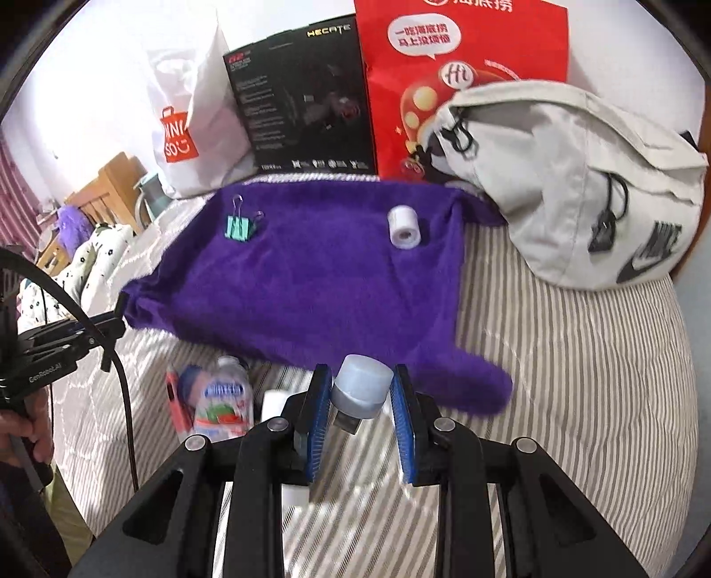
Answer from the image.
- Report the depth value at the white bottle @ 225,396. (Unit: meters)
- 0.157 meters
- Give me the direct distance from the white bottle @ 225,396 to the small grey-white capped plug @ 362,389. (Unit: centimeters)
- 10.7 centimeters
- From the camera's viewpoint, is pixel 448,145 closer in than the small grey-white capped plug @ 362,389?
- no
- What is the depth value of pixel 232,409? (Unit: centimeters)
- 15.1 centimeters
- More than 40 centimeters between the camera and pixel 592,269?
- no
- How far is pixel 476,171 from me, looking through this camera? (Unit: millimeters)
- 198 millimeters
